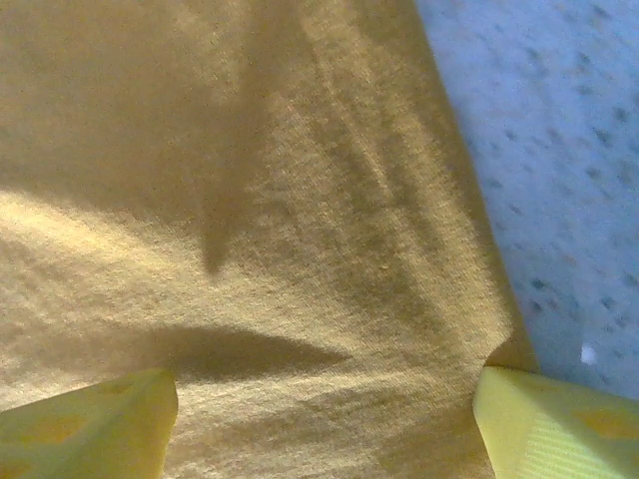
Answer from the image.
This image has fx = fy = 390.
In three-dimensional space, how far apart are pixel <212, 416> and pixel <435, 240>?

Roughly 7.7cm in a straight line.

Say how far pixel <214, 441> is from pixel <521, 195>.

About 10.2cm.

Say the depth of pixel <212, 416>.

The camera is 10.8cm from pixel <212, 416>.

